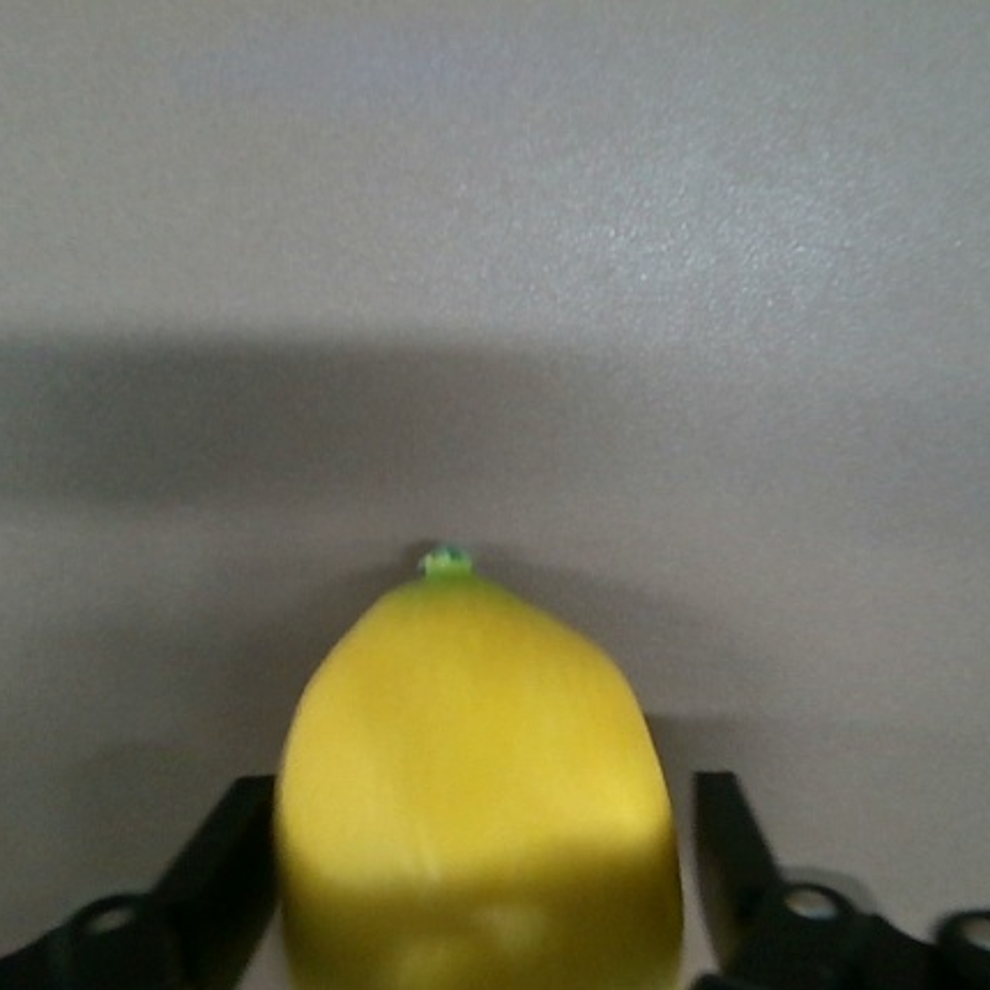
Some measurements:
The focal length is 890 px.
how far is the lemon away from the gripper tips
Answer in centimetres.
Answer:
5.3 centimeters
